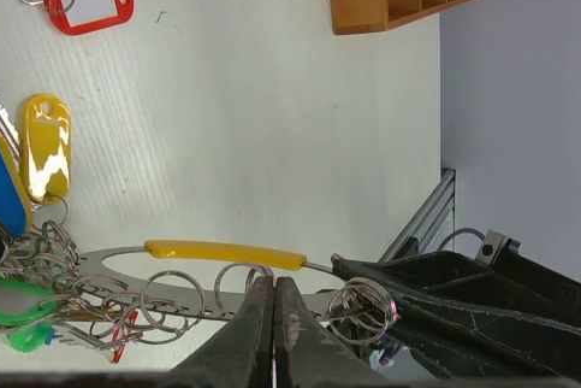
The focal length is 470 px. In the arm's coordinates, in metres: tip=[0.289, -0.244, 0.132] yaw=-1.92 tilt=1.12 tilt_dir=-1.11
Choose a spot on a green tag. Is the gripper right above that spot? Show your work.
Green tag: pixel (4, 301)
Going straight down, the gripper lands at: (56, 239)
Error right in the picture ~ -0.040 m
Error up in the picture ~ -0.012 m
Picture right, in the arm's axes = (cos(yaw), sin(yaw)) = (cos(-1.92), sin(-1.92)) = (-0.342, -0.940)
Picture up, in the arm's axes = (-sin(yaw), cos(yaw)) = (0.940, -0.342)
Move = error right * picture right + error up * picture up = -0.040 * (-0.342, -0.940) + (-0.012) * (0.940, -0.342) = (0.002, 0.042) m
Target = tip + move = (0.289, -0.244) + (0.002, 0.042) = (0.291, -0.202) m
Length of the move = sqrt(0.002**2 + 0.042**2) = 0.042 m
Lined up (within 0.02 m)? 0.042 >= 0.02, so no
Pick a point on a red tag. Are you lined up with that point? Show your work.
Red tag: pixel (102, 4)
Going straight down, the gripper lands at: (56, 239)
Error right in the picture ~ 0.029 m
Error up in the picture ~ 0.111 m
Picture right, in the arm's axes = (cos(yaw), sin(yaw)) = (cos(-1.92), sin(-1.92)) = (-0.342, -0.940)
Picture up, in the arm's axes = (-sin(yaw), cos(yaw)) = (0.940, -0.342)
Move = error right * picture right + error up * picture up = 0.029 * (-0.342, -0.940) + 0.111 * (0.940, -0.342) = (0.094, -0.065) m
Target = tip + move = (0.289, -0.244) + (0.094, -0.065) = (0.383, -0.309) m
Length of the move = sqrt(0.094**2 + (-0.065)**2) = 0.114 m
Lined up (within 0.02 m)? 0.114 >= 0.02, so no
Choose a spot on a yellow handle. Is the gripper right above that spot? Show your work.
Yellow handle: pixel (161, 248)
Going straight down, the gripper lands at: (56, 239)
Error right in the picture ~ 0.025 m
Error up in the picture ~ -0.004 m
Picture right, in the arm's axes = (cos(yaw), sin(yaw)) = (cos(-1.92), sin(-1.92)) = (-0.342, -0.940)
Picture up, in the arm's axes = (-sin(yaw), cos(yaw)) = (0.940, -0.342)
Move = error right * picture right + error up * picture up = 0.025 * (-0.342, -0.940) + (-0.004) * (0.940, -0.342) = (-0.012, -0.022) m
Target = tip + move = (0.289, -0.244) + (-0.012, -0.022) = (0.277, -0.266) m
Length of the move = sqrt((-0.012)**2 + (-0.022)**2) = 0.025 m
Lined up (within 0.02 m)? 0.025 >= 0.02, so no
